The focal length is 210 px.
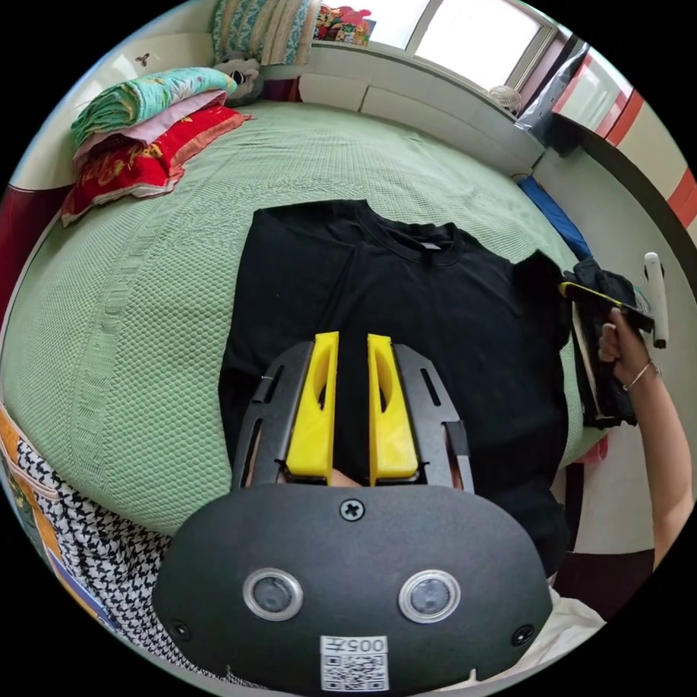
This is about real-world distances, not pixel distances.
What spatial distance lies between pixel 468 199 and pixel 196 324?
747 millimetres

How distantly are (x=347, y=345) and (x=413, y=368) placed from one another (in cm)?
14.0

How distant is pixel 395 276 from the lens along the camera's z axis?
0.905ft

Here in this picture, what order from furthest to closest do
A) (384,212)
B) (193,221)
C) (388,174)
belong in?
(388,174) → (384,212) → (193,221)

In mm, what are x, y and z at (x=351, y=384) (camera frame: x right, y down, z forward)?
(3, 38, 221)

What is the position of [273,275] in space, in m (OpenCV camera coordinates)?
(-0.087, -0.085, 0.231)

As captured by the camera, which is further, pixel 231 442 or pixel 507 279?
pixel 507 279

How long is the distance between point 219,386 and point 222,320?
73 mm

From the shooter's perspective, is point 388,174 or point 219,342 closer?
point 219,342

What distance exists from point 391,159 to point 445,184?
0.18 meters

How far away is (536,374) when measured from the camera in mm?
277

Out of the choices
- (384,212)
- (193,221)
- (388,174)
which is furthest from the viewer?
(388,174)

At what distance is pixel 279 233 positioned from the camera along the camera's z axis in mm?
251

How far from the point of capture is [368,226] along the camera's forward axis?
0.29 metres

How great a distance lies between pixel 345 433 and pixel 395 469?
149 mm

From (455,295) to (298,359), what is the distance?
11.26 inches

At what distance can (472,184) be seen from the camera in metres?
0.60

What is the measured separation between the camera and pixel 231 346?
0.20 metres

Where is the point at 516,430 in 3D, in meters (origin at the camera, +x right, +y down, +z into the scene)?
(0.242, 0.120, 0.234)

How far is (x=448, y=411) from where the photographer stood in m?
0.08

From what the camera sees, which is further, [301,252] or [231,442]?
[301,252]

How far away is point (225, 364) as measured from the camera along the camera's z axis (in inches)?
7.58

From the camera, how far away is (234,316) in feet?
0.68
